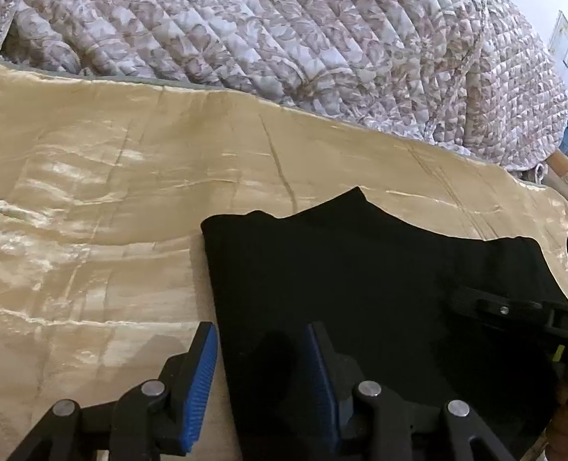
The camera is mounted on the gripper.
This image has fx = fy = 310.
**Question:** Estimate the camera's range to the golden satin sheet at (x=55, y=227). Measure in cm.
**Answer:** roughly 15.7 centimeters

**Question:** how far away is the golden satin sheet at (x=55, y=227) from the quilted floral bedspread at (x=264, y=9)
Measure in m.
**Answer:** roughly 0.391 meters

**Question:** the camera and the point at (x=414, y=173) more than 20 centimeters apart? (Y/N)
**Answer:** Y

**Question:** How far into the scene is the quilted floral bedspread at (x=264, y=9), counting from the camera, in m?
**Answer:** roughly 0.352 meters

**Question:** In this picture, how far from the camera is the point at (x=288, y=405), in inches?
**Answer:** roughly 4.3 inches

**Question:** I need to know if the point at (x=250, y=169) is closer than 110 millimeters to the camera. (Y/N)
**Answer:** N

